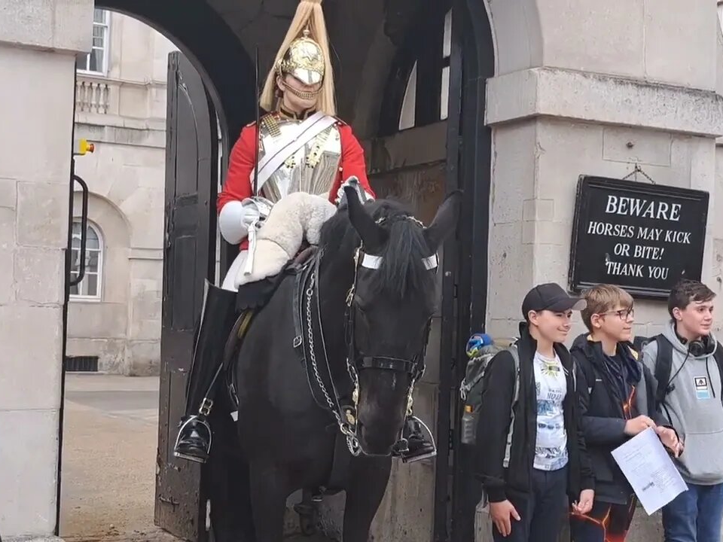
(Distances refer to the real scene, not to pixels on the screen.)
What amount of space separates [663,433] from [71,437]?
769cm

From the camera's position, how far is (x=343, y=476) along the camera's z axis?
14.5ft

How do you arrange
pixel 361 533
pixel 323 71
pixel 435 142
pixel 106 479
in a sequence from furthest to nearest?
pixel 106 479 > pixel 435 142 > pixel 323 71 > pixel 361 533

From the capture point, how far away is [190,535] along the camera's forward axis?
6.87m

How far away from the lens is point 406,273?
3.76m

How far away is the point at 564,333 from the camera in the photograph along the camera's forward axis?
482 centimetres

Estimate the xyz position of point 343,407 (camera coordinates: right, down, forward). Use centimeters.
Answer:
(-7, 53, 418)

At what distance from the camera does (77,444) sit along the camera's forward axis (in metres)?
10.9

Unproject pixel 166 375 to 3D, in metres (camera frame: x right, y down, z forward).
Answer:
(-1.35, 0.72, 7.43)

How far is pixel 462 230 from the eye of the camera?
6113 mm

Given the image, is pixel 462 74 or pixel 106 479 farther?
pixel 106 479

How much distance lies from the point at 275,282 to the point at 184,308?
2.61m

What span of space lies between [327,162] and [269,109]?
1.57 ft

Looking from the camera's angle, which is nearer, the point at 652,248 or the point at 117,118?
the point at 652,248

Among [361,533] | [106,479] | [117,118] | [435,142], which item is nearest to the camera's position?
[361,533]

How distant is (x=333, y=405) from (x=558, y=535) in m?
1.43

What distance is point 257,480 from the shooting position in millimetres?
4498

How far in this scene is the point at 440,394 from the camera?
19.9 ft

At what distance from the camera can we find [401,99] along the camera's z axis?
7732 millimetres

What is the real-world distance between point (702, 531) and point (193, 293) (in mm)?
3441

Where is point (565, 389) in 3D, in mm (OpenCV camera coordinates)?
(914, 531, 4861)

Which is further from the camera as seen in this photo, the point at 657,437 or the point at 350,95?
the point at 350,95

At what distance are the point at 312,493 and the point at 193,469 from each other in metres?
2.32
